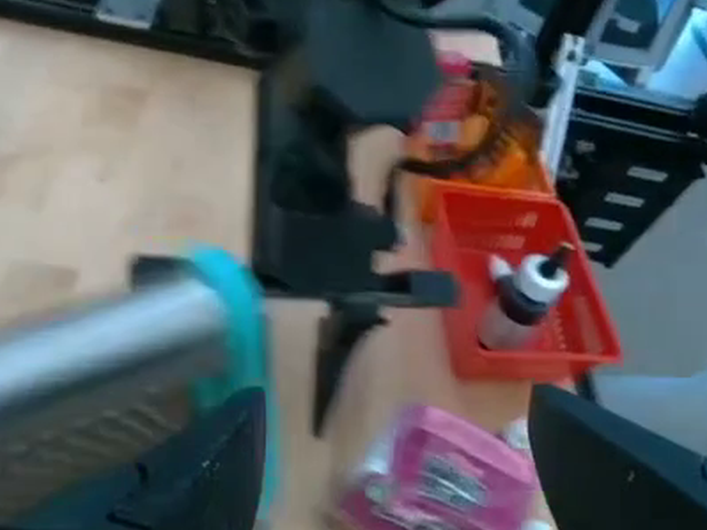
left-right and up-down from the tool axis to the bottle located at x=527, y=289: right 10.7 centimeters; down 6.0 centimeters
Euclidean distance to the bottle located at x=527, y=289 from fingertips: 27.8 centimeters
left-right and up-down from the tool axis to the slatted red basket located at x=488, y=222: right 11.1 centimeters; down 4.3 centimeters
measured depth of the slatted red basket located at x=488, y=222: 47.9 centimeters
